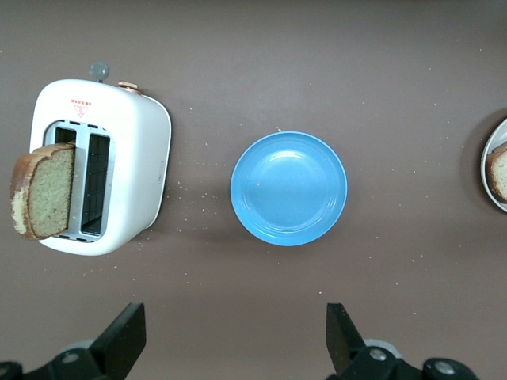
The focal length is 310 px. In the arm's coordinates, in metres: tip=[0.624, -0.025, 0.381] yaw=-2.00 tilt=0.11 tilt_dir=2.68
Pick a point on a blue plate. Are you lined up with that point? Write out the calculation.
Blue plate: at (289, 178)
Spot straight below the gripper: (251, 185)
Gap right in the image ≈ 0.066 m
Gap up in the image ≈ 0.012 m
Image right, in the arm's axes = (cos(yaw), sin(yaw)) = (cos(-2.00), sin(-2.00)) = (-0.416, -0.909)
Image up, in the arm's axes = (-sin(yaw), cos(yaw)) = (0.909, -0.416)
Move = gap right × image right + gap up × image up = 0.066 × (-0.416, -0.909) + 0.012 × (0.909, -0.416) = (-0.017, -0.065) m
Goal = tip + move = (0.624, -0.025) + (-0.017, -0.065) = (0.607, -0.090) m
Length of the move = √((-0.017)² + (-0.065)²) = 0.067 m
Lined up (within 0.02 m)? 0.067 ≥ 0.02, so no
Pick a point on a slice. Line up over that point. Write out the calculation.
Slice: at (43, 173)
Spot straight below the gripper: (251, 185)
Gap right in the image ≈ -0.219 m
Gap up in the image ≈ 0.053 m
Image right, in the arm's axes = (cos(yaw), sin(yaw)) = (cos(-2.00), sin(-2.00)) = (-0.416, -0.909)
Image up, in the arm's axes = (-sin(yaw), cos(yaw)) = (0.909, -0.416)
Move = gap right × image right + gap up × image up = -0.219 × (-0.416, -0.909) + 0.053 × (0.909, -0.416) = (0.139, 0.177) m
Goal = tip + move = (0.624, -0.025) + (0.139, 0.177) = (0.763, 0.152) m
Length of the move = √(0.139² + 0.177²) = 0.225 m
Already lined up (within 0.02 m)? 0.225 ≥ 0.02, so no
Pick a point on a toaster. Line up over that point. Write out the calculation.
Toaster: at (119, 127)
Spot straight below the gripper: (251, 185)
Gap right in the image ≈ -0.154 m
Gap up in the image ≈ 0.101 m
Image right, in the arm's axes = (cos(yaw), sin(yaw)) = (cos(-2.00), sin(-2.00)) = (-0.416, -0.909)
Image up, in the arm's axes = (-sin(yaw), cos(yaw)) = (0.909, -0.416)
Move = gap right × image right + gap up × image up = -0.154 × (-0.416, -0.909) + 0.101 × (0.909, -0.416) = (0.156, 0.098) m
Goal = tip + move = (0.624, -0.025) + (0.156, 0.098) = (0.780, 0.073) m
Length of the move = √(0.156² + 0.098²) = 0.184 m
Already lined up (within 0.02 m)? 0.184 ≥ 0.02, so no
